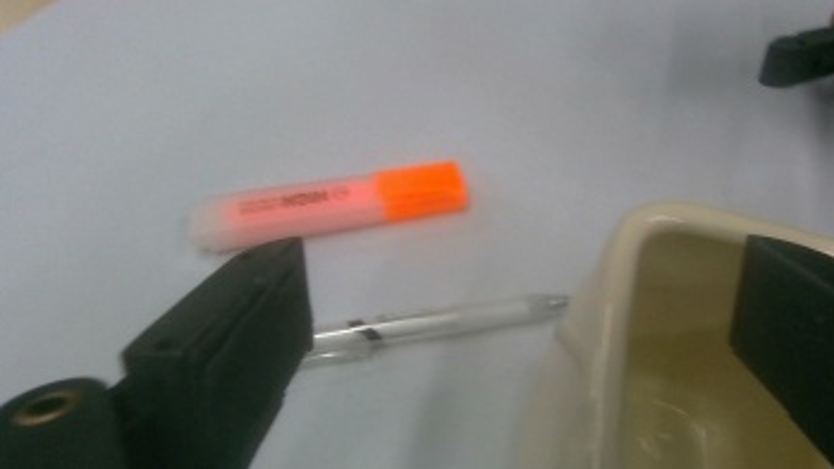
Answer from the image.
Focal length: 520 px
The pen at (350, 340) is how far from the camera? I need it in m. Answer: 0.199 metres.
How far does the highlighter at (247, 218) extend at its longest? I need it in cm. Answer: 12.0 centimetres.
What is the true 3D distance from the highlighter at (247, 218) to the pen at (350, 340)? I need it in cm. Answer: 6.9 centimetres.
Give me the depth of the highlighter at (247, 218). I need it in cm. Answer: 21.7 centimetres.
